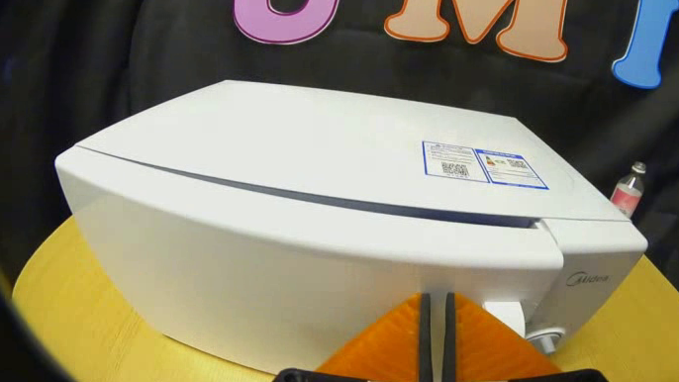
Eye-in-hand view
In camera coordinates, the white microwave near column 320, row 236 has a depth of 13 centimetres.
Of the surface at column 254, row 127 and the surface at column 478, row 332, nearest the camera position is the surface at column 478, row 332.
The surface at column 411, row 25 sits 50 centimetres from the camera.
Measured from the camera, the surface at column 626, row 61 is 38 centimetres away.
The distance between the lens and the surface at column 563, row 1 is 37 centimetres.
In this photo, of the surface at column 533, row 141 and the surface at column 489, row 358, the more distant one is the surface at column 533, row 141.
